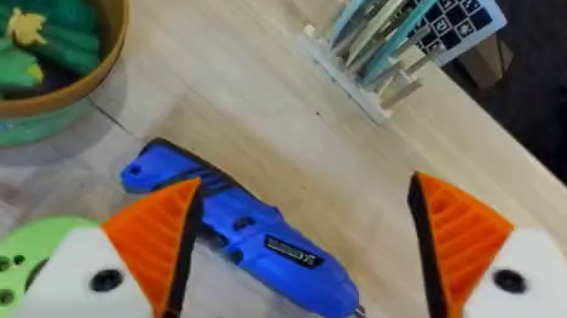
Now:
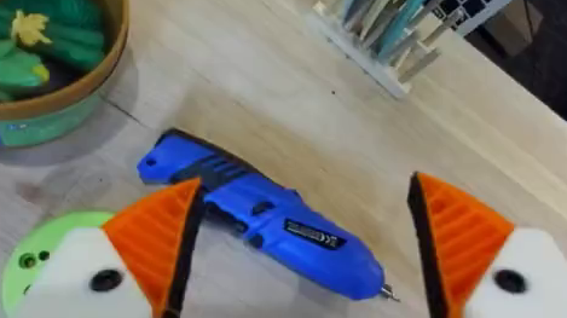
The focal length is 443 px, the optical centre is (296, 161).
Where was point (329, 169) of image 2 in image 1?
[310, 188]
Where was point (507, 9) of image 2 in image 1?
[480, 45]
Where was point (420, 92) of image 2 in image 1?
[399, 119]
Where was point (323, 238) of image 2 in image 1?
[301, 257]
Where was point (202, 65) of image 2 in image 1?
[191, 78]
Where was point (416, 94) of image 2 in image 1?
[396, 121]
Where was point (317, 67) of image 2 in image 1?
[303, 87]
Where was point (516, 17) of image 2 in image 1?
[489, 53]
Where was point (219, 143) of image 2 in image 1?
[204, 156]
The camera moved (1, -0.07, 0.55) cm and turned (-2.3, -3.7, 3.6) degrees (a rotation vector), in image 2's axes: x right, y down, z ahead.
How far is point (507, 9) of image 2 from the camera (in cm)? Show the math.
Match in image 1: (480, 45)
Lens distortion: small
Corrected for the turn = (480, 45) rotated by (2.3, 3.7, -3.6) degrees = (508, 9)
Parallax in x = 508 - 507 = 1 px, too small to triangulate
Estimated depth ≈ 184.4 cm
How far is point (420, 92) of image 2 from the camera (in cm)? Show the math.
Match in image 1: (399, 119)
Lens distortion: small
Corrected for the turn = (399, 119) rotated by (2.3, 3.7, -3.6) degrees = (427, 93)
Parallax in x = 427 - 420 = 7 px, too small to triangulate
Estimated depth ≈ 47.3 cm
